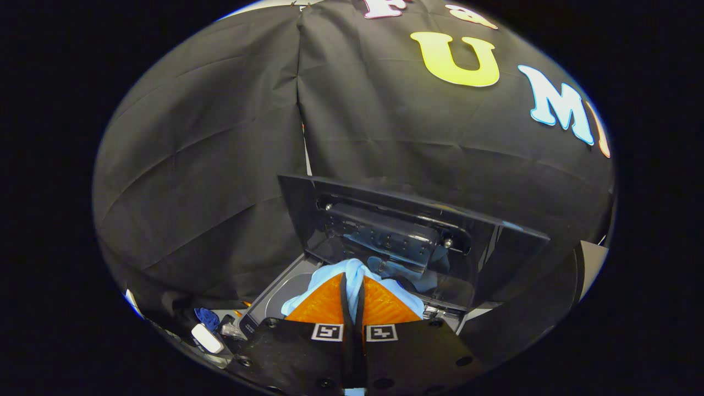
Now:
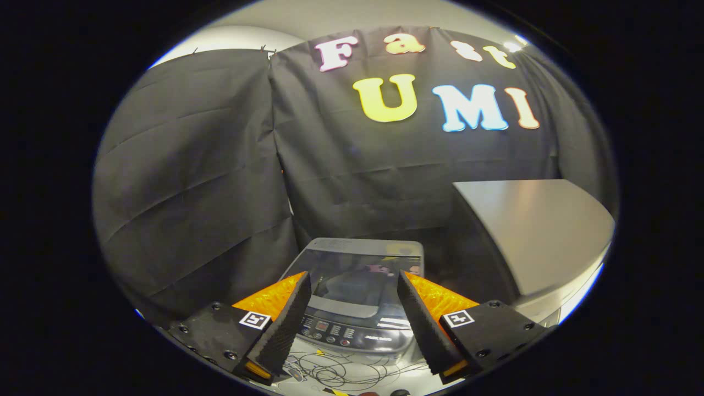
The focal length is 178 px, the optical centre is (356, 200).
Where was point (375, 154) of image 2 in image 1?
[435, 121]
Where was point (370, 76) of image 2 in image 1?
[434, 31]
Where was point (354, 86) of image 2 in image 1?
[412, 36]
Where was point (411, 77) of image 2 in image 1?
[489, 45]
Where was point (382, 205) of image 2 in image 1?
[429, 191]
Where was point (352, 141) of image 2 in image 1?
[406, 97]
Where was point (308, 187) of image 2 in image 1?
[336, 151]
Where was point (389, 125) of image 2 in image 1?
[459, 89]
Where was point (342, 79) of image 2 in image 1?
[396, 27]
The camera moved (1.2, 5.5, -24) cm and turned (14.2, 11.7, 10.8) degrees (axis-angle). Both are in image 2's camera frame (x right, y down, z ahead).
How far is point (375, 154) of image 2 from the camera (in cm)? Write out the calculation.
Match in image 1: (435, 121)
Lens distortion: too large to triangulate
Depth ≈ 85.6 cm
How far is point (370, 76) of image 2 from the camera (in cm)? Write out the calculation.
Match in image 1: (434, 31)
Lens distortion: too large to triangulate
Depth ≈ 70.3 cm
